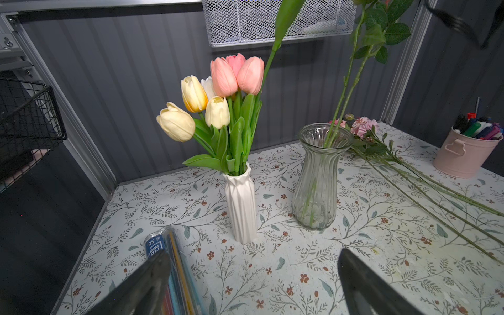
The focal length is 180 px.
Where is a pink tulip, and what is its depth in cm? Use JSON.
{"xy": [249, 78], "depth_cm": 22.4}
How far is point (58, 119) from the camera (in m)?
0.285
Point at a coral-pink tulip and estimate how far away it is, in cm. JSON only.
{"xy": [235, 60], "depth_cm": 23.8}
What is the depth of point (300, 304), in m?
0.307
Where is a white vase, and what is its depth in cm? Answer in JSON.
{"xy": [240, 194], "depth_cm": 31.8}
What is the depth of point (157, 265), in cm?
8.3
